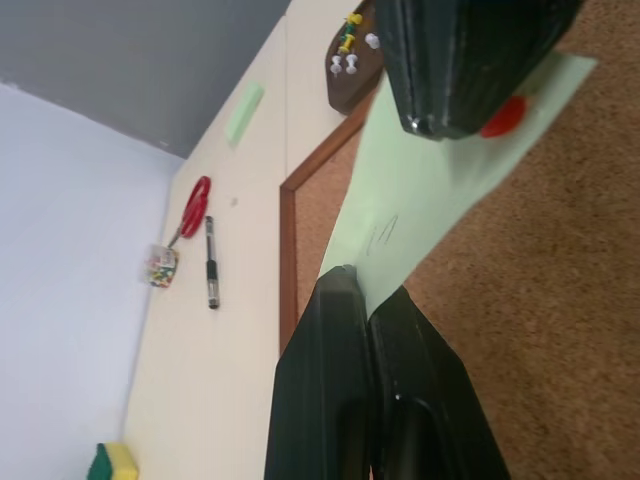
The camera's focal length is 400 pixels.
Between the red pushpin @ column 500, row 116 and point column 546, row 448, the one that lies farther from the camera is point column 546, row 448.
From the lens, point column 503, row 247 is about 142 millimetres away.
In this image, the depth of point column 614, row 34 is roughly 133 millimetres.
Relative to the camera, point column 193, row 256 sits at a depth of 509 millimetres.
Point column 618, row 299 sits 109 millimetres from the camera.
